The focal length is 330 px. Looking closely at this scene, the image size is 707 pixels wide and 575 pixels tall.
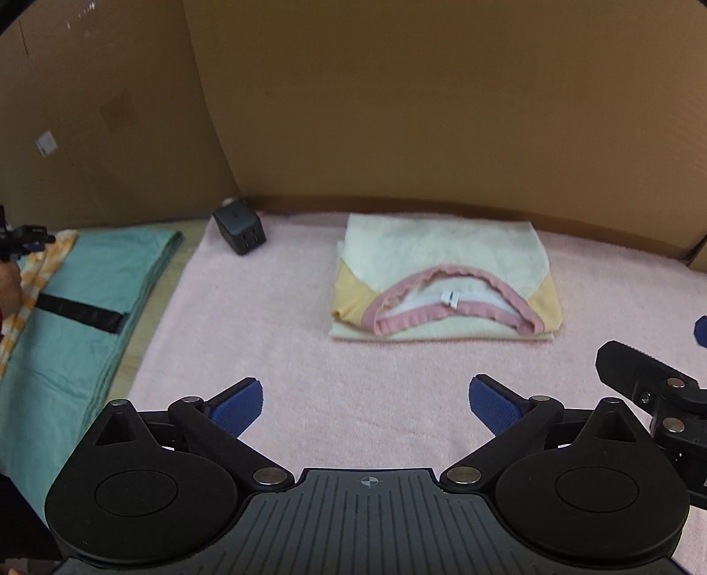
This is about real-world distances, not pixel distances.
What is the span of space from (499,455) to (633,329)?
34.3 centimetres

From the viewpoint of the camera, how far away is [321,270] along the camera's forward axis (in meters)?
0.353

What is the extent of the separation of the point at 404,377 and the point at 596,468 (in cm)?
22.7

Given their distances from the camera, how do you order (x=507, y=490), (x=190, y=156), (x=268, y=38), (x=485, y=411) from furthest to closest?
(x=190, y=156)
(x=268, y=38)
(x=485, y=411)
(x=507, y=490)

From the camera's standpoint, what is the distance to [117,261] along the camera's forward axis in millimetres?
399

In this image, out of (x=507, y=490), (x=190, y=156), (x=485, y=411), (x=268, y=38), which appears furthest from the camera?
(x=190, y=156)

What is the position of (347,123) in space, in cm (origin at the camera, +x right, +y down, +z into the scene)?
(-2.0, -17.2, 29.2)

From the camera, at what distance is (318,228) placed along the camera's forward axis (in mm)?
388

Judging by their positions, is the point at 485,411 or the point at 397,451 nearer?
the point at 485,411

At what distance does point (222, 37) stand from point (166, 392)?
348 mm

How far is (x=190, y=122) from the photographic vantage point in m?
0.300

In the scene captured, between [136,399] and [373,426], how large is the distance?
24.3 cm

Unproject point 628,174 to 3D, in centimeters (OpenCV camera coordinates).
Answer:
(29.0, -13.8, 26.2)

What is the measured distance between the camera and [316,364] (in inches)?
11.39

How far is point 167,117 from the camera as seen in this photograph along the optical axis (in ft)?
0.962

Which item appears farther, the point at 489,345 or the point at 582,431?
the point at 489,345

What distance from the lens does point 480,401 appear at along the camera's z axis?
12.2 centimetres

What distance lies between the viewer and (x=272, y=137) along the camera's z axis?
0.314 meters

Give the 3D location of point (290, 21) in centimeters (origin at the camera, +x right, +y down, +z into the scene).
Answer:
(-6.7, -23.8, 20.3)

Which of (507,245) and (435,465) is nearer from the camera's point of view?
(435,465)

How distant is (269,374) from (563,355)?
0.277 m

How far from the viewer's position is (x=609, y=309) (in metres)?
0.300

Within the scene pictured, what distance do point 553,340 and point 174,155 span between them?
0.486m
